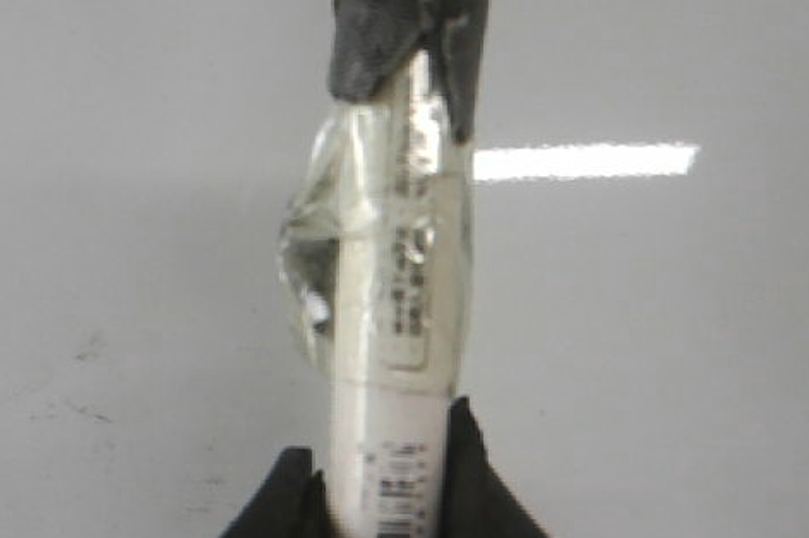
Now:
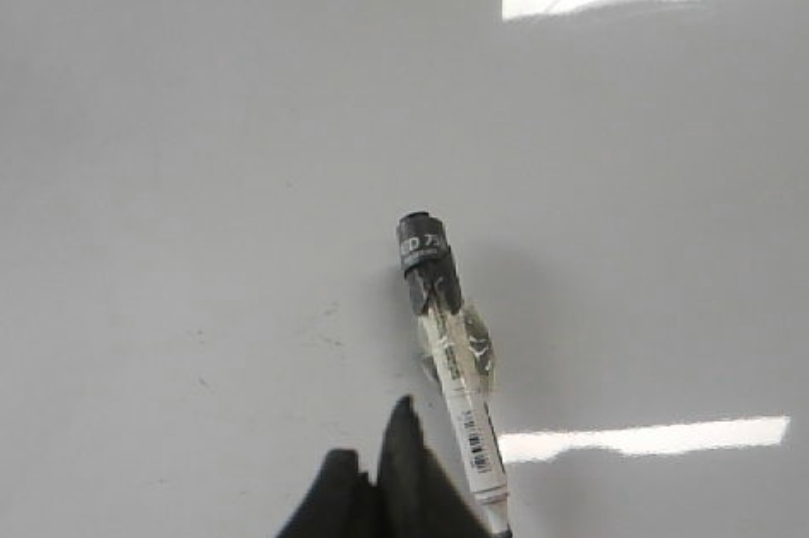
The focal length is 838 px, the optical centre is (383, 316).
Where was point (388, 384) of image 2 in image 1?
[197, 498]
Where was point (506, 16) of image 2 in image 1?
out of view
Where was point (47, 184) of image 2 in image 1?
out of view
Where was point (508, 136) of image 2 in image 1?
hidden
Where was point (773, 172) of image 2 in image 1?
out of view
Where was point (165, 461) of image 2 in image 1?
out of view
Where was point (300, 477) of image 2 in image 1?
out of view
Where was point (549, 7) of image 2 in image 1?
out of view
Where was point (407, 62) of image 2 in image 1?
out of view
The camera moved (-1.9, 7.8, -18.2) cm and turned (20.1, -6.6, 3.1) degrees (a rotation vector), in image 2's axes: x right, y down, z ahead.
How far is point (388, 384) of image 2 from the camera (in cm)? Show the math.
Match in image 1: (197, 498)
Lens distortion: small
Without the rotation = (197, 498) rotated by (-20.1, 6.6, -3.1) degrees = (296, 849)
Parallax in y = 849 - 384 = 465 px
Pixels from centre = 849 - 316 = 533 px
Depth = (focal length × move down - pixels from centre × move ahead) / parallax = (838 × 7.8 - 533 × (-18.2)) / 465 = (6536.4 - (-9700.6)) / 465 = 16237 / 465 = 34.9 cm
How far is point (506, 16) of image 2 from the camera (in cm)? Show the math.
Match in image 1: out of view, so can't triangulate
Depth by eye ≈ 38.1 cm
